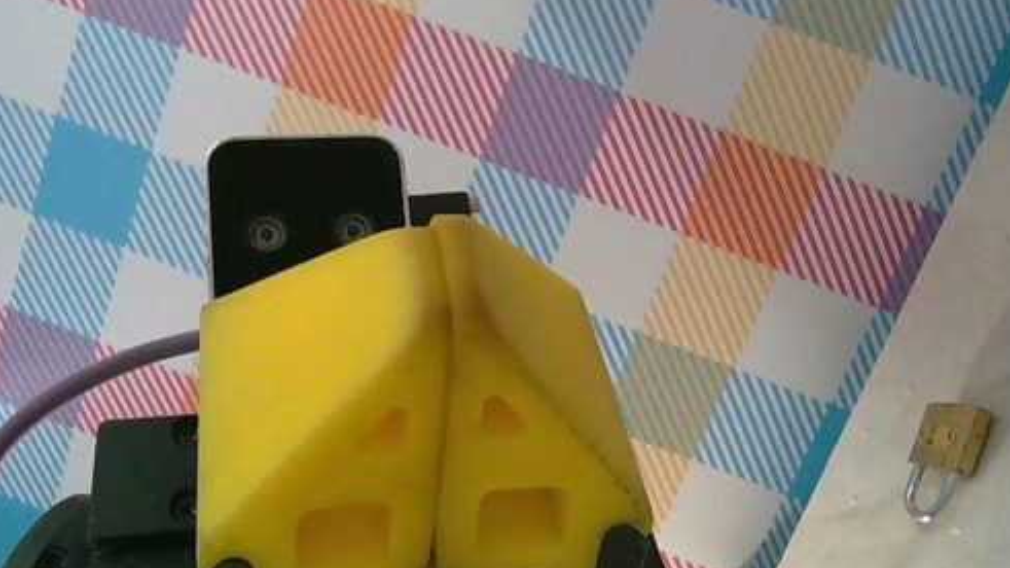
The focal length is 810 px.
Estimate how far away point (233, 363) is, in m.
0.090
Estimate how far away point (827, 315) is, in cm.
66.1
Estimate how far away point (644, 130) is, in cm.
64.6
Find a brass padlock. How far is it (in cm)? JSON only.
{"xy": [955, 429], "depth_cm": 46.5}
